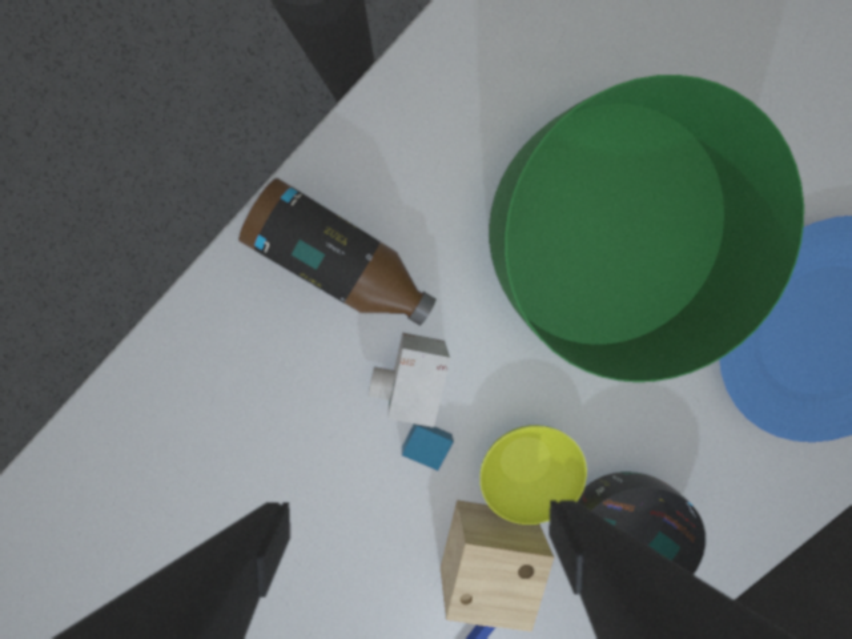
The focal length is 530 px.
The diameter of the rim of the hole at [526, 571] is 17 millimetres.
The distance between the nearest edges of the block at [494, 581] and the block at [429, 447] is 50 millimetres.
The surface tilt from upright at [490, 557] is 90 degrees.
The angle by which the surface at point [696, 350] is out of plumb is 1 degree.
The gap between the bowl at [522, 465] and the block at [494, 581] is 5 millimetres.
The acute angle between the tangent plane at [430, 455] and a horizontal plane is 0 degrees.
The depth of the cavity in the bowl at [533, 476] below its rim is 34 millimetres.
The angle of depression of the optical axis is 76 degrees.
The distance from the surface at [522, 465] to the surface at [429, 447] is 107 millimetres.
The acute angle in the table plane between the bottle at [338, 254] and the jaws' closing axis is 32 degrees.
